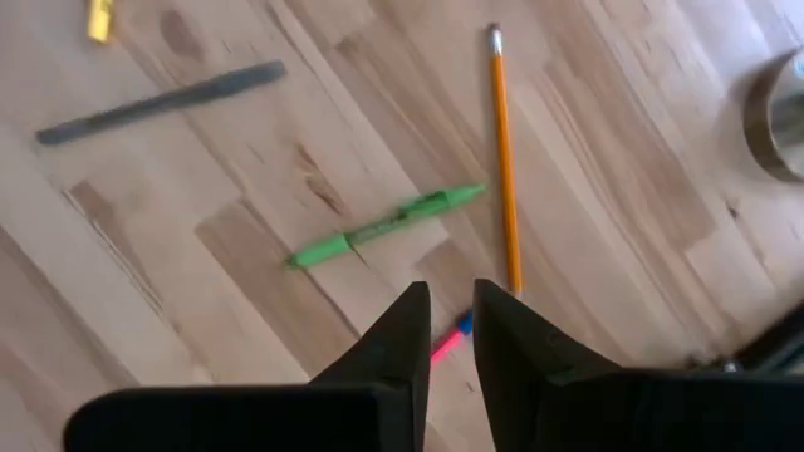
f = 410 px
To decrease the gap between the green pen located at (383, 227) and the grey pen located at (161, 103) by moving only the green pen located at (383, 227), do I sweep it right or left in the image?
left
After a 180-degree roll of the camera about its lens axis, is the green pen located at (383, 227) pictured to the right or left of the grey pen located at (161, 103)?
left
